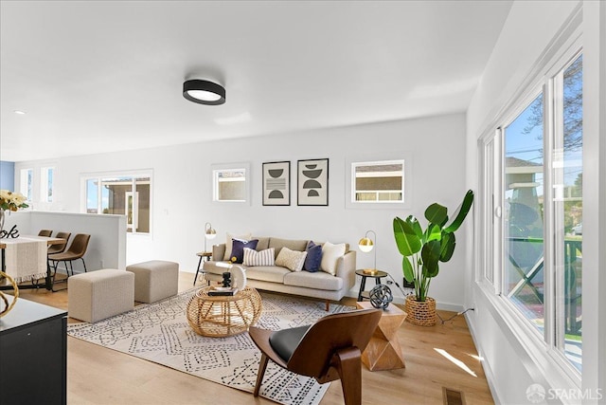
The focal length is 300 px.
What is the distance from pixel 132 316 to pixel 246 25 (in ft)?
11.0

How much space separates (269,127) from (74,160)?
18.8ft

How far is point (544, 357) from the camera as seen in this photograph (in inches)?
53.6

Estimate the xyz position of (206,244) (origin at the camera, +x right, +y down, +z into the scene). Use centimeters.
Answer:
(-182, 79, 570)

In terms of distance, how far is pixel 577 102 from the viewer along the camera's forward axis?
1233 mm

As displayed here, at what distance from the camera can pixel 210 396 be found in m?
2.09

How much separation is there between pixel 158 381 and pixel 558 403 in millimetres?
2385

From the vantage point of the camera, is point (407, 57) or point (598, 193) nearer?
point (598, 193)

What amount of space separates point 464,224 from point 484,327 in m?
1.53

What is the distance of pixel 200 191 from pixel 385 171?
3.50 metres

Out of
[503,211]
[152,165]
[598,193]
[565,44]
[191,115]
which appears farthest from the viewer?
[152,165]

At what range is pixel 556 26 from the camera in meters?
1.19

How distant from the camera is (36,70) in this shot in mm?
2658

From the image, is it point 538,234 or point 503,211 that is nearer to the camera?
point 538,234

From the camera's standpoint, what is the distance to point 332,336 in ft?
5.45

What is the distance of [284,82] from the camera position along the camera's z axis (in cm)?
294

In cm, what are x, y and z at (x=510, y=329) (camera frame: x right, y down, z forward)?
(120, 73, 174)

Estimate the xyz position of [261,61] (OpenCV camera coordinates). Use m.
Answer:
(-0.34, -1.16, 2.49)

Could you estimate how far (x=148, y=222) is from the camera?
21.1ft

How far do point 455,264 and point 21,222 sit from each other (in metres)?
7.62

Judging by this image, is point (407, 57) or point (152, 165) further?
point (152, 165)

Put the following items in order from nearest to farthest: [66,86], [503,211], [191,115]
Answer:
1. [503,211]
2. [66,86]
3. [191,115]

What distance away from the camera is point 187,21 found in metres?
1.93
